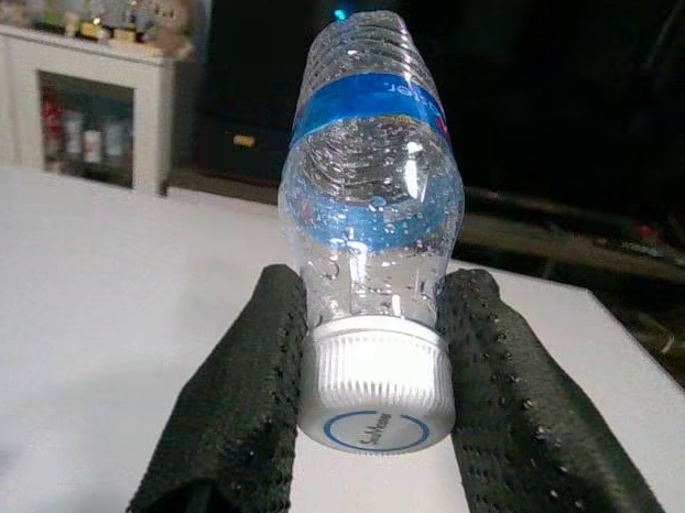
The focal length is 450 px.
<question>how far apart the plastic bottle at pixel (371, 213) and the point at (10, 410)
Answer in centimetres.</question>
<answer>Roughly 25.5 centimetres.</answer>
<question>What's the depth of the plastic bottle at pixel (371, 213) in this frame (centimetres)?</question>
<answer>It's roughly 10.3 centimetres from the lens.</answer>
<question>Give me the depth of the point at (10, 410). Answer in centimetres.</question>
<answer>Approximately 24.4 centimetres.</answer>
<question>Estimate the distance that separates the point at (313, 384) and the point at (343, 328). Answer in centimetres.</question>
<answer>roughly 1.2 centimetres</answer>
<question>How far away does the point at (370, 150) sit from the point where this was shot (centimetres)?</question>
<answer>11.0 centimetres or so.</answer>
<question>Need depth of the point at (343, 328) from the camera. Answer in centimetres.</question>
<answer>Approximately 8.4 centimetres.</answer>
